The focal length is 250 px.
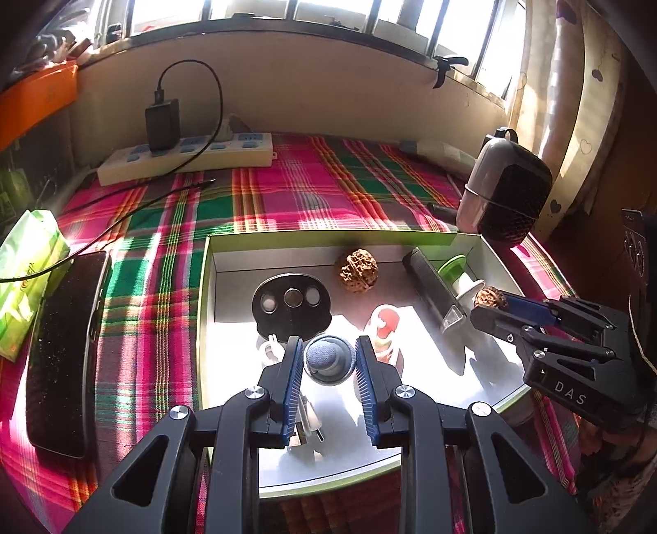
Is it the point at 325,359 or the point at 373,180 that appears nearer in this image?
the point at 325,359

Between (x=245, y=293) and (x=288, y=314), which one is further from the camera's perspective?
(x=245, y=293)

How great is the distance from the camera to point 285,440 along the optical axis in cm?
6.6

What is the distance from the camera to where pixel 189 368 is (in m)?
0.126

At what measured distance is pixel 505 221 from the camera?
0.239m

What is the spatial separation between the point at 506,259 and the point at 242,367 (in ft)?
1.062

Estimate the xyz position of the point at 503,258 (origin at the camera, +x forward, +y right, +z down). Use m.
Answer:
(0.271, 0.227, -0.027)

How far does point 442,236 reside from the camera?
8.01 inches

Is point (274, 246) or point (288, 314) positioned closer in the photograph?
point (288, 314)

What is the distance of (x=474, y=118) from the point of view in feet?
1.443

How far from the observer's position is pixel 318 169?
0.317 m

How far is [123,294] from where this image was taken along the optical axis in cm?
14.3

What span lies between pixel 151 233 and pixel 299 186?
16.9 cm

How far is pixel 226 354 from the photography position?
13.4 centimetres

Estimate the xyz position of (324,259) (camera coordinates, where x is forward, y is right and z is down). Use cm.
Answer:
(18.7, -0.3, -1.4)

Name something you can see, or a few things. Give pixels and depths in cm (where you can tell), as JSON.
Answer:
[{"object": "black keyboard-like slab", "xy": [62, 349]}, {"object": "green tissue pack", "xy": [29, 271]}, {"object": "charger", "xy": [163, 126], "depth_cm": 22.6}, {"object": "white tray", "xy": [214, 288]}]

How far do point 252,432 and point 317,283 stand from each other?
102mm

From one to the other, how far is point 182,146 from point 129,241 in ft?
0.554
